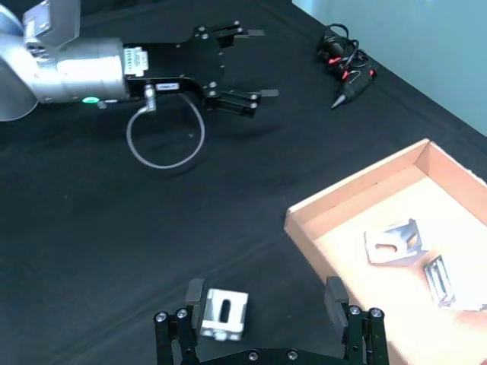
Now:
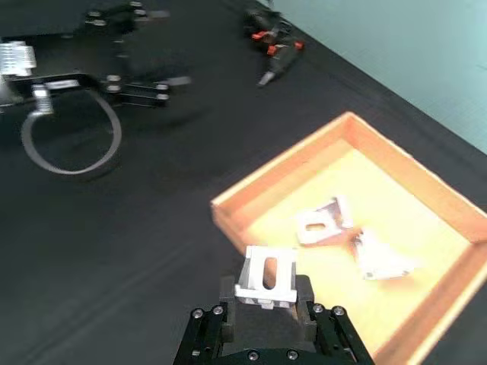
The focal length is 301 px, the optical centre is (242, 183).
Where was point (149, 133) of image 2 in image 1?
[227, 140]
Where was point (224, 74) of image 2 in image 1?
[299, 94]
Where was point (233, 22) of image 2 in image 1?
[309, 47]
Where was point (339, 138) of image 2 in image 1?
[413, 164]
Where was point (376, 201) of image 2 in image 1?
[449, 231]
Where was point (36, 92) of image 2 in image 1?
[146, 91]
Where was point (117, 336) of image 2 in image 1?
hidden
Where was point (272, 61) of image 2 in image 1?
[346, 85]
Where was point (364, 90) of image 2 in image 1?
[437, 121]
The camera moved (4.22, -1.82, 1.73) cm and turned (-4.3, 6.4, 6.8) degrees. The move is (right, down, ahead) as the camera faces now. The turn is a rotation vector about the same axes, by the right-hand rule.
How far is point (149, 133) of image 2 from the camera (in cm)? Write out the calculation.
Same point in image 1: (227, 140)
Lens distortion: small
Corrected for the turn = (227, 140) rotated by (4.3, -6.4, -6.8) degrees = (186, 120)
Parallax in x = 186 - 149 = 37 px
Pixels from centre = 186 - 242 = -56 px
Depth = (focal length * move right - pixels from centre * move ahead) / parallax = (301 * 4.22 - (-56) * 1.73) / 37 = (1270.22 - (-96.88)) / 37 = 1367.1 / 37 = 36.9 cm
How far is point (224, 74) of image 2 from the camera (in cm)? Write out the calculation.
Same point in image 1: (299, 94)
Lens distortion: small
Corrected for the turn = (299, 94) rotated by (4.3, -6.4, -6.8) degrees = (253, 66)
Parallax in x = 253 - 224 = 29 px
Pixels from centre = 253 - 242 = 11 px
Depth = (focal length * move right - pixels from centre * move ahead) / parallax = (301 * 4.22 - 11 * 1.73) / 29 = (1270.22 - 19.03) / 29 = 1251.19 / 29 = 43.1 cm
